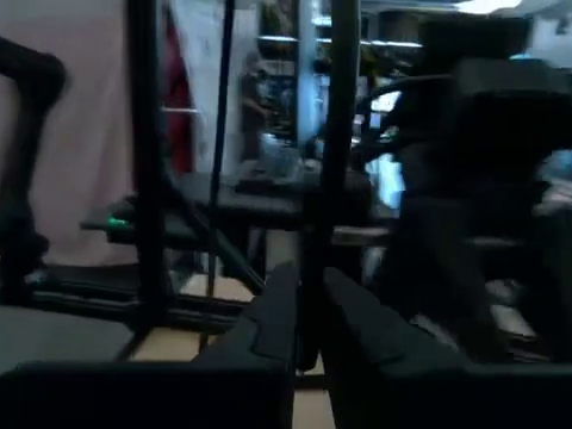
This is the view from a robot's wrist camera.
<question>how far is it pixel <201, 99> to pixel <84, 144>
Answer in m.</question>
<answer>About 0.702 m.</answer>
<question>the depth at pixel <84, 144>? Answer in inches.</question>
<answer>About 79.1 in.</answer>
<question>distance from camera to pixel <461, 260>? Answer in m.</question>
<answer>About 0.169 m.</answer>
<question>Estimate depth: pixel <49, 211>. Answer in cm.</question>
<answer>About 211.8 cm.</answer>
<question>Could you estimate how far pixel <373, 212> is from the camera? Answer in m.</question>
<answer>About 0.216 m.</answer>
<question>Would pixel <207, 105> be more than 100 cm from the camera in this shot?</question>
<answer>Yes.</answer>
